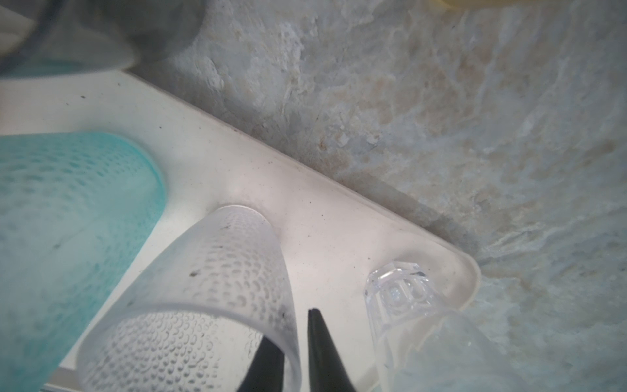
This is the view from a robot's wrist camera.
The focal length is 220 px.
(1) How far forward along the tool axis does the tall pale blue tumbler @ column 83, row 192 sit relative to the gripper's fingertips? [centimeters]
Solution: About 0.9 centimeters.
(2) How far must I translate sideways so my jaws align with the tall pale blue tumbler @ column 83, row 192? [centimeters]
Solution: Left: 7.9 centimeters.
